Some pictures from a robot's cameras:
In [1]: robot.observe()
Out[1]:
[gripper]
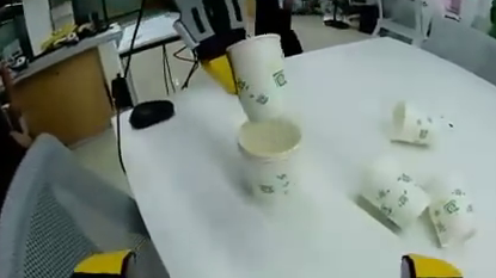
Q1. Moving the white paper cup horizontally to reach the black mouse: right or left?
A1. left

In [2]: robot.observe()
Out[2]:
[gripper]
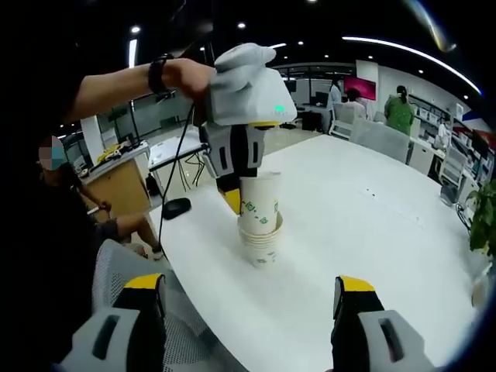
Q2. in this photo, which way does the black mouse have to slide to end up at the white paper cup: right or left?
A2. right

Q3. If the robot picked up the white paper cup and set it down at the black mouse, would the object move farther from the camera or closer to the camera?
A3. farther

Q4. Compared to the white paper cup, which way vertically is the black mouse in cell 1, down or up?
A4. down

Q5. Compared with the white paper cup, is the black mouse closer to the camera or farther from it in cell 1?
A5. farther

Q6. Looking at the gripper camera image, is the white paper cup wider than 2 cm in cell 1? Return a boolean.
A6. True

